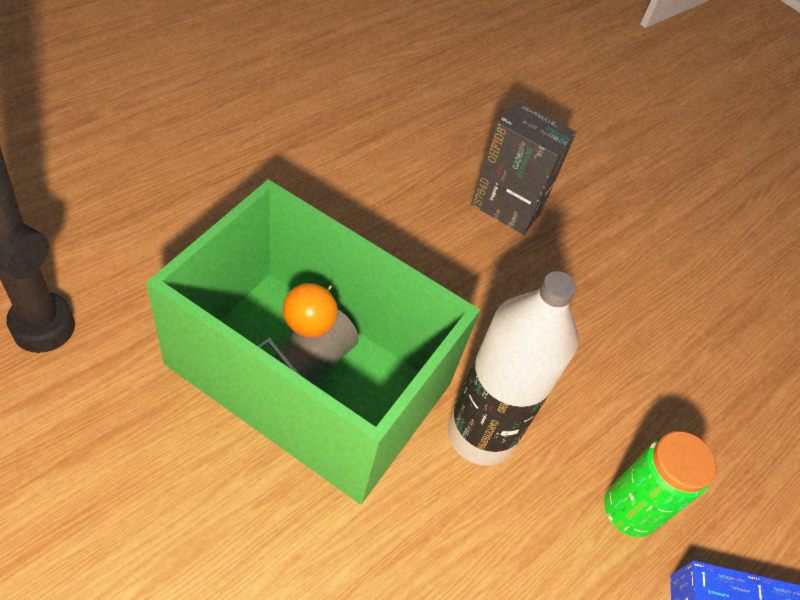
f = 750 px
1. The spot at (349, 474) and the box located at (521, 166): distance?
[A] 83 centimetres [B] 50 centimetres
[B]
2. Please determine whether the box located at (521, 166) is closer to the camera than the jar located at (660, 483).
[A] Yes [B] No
[B]
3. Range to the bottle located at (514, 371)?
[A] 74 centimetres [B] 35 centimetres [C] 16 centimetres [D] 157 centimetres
[A]
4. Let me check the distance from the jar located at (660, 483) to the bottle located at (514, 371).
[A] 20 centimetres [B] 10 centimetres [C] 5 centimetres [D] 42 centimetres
[A]
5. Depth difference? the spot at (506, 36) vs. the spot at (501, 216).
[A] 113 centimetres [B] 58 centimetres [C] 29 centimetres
[C]
